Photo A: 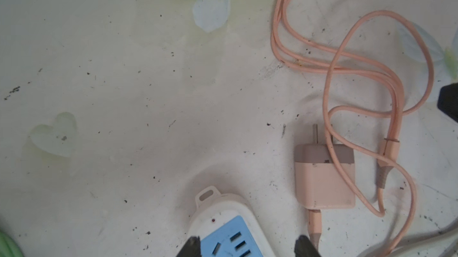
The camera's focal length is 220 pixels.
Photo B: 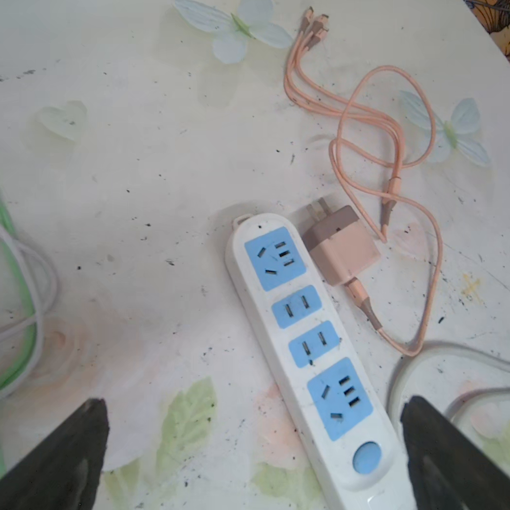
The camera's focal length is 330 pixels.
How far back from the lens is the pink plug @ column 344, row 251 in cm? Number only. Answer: 24.0
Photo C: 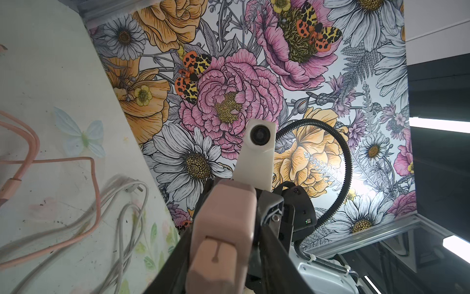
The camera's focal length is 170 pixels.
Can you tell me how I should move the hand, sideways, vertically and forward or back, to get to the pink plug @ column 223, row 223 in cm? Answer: 0.2 to the left, 2.0 up, 0.8 back
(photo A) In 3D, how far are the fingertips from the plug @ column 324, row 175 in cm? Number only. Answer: 9.0
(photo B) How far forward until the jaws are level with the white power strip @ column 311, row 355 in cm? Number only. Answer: 9.0
